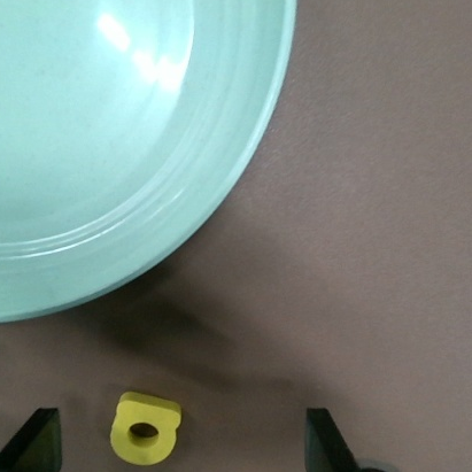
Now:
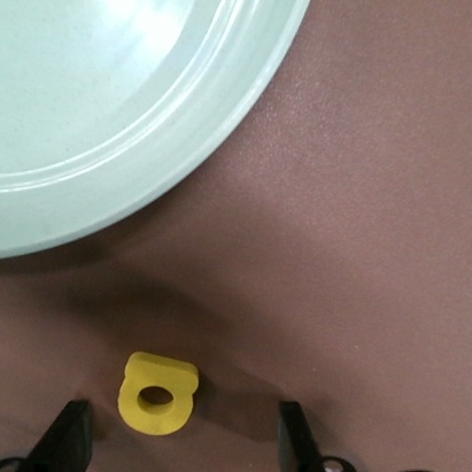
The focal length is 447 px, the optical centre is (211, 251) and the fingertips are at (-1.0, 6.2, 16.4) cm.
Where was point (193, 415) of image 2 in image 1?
[176, 447]
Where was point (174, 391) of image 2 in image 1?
[159, 427]
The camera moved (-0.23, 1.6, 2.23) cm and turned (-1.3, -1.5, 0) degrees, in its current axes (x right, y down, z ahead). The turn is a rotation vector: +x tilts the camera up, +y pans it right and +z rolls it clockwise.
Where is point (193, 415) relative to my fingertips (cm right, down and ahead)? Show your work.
In image 1: (176, 447)
Lens distortion: small
With the camera's turn undone = (176, 447) rotated by (1.3, 1.5, 0) degrees = (188, 435)
Disparity in y = 435 − 415 = 20 px
Pixels from centre = 435 − 251 = 184 px
Depth = (focal length × move down − pixels from centre × move ahead) / disparity = (447 × 1.6 − 184 × 2.23) / 20 = (715.2 − 410.32) / 20 = 304.88 / 20 = 15.2 cm
Right of the camera = (x − centre x) × depth / focal length = (193 − 211) × 15.2 / 447 = -0.6 cm
Down from the camera = (y − centre y) × depth / focal length = (415 − 251) × 15.2 / 447 = 5.6 cm
Offset = (right, down, depth) − fingertips = (-0.6, 5.6, 15.2) − (-1.0, 6.2, 16.4) = (0.4, -0.6, -1.2) cm
Would closing now pinch that exact spot? yes
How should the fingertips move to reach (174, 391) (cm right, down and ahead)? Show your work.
In image 1: (159, 427)
Lens distortion: small
With the camera's turn undone = (159, 427) rotated by (1.3, 1.5, 0) degrees = (171, 415)
Disparity in y = 415 − 391 = 24 px
Pixels from centre = 415 − 251 = 164 px
Depth = (focal length × move down − pixels from centre × move ahead) / disparity = (447 × 1.6 − 164 × 2.23) / 24 = (715.2 − 365.72) / 24 = 349.48 / 24 = 14.6 cm
Right of the camera = (x − centre x) × depth / focal length = (174 − 211) × 14.6 / 447 = -1.2 cm
Down from the camera = (y − centre y) × depth / focal length = (391 − 251) × 14.6 / 447 = 4.6 cm
Offset = (right, down, depth) − fingertips = (-1.2, 4.6, 14.6) − (-1.0, 6.2, 16.4) = (-0.2, -1.6, -1.8) cm
Would closing now pinch that exact spot? no
